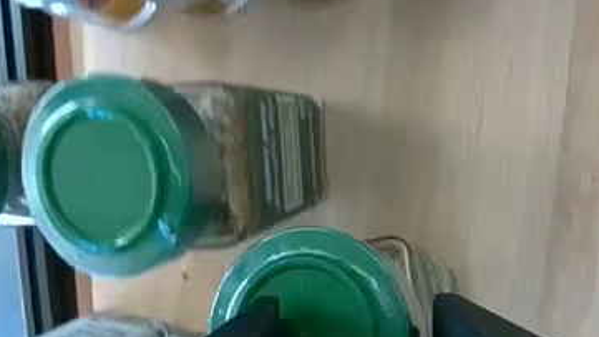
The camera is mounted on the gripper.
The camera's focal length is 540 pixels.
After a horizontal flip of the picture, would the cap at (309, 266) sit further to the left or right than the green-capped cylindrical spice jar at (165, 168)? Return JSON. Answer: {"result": "left"}
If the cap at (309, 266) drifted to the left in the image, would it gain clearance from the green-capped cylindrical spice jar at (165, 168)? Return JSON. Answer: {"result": "no"}
